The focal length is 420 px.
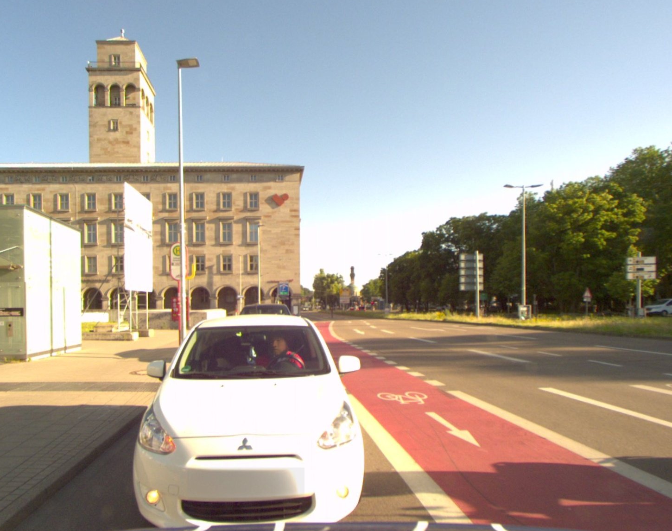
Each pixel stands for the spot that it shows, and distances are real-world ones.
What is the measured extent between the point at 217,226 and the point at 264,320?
44.1 metres

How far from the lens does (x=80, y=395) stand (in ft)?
22.6

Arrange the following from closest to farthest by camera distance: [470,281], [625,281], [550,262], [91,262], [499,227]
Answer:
1. [470,281]
2. [625,281]
3. [91,262]
4. [550,262]
5. [499,227]

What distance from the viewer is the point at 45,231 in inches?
455

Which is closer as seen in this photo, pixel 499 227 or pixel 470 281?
pixel 470 281

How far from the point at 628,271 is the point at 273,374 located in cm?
3775

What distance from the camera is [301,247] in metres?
56.7

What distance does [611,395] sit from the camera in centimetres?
771

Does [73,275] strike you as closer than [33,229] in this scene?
No

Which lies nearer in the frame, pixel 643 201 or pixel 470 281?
pixel 470 281

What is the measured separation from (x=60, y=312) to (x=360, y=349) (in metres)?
10.1

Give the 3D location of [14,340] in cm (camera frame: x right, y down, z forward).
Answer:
(-863, 197, 1006)

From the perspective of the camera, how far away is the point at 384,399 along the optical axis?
7343mm

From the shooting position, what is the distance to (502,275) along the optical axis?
192ft

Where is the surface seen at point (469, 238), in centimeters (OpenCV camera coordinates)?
(2292, -441, 8060)

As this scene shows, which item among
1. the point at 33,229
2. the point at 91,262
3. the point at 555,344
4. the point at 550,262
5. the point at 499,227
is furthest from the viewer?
the point at 499,227

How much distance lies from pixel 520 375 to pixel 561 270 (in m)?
60.4

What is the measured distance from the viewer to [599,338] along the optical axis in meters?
17.8

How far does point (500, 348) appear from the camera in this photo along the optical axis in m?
15.2

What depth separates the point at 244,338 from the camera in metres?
4.00

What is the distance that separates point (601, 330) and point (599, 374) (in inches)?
428

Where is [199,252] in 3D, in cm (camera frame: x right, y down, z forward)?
(-1847, -163, 5431)

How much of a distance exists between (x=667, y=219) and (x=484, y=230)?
24625 mm
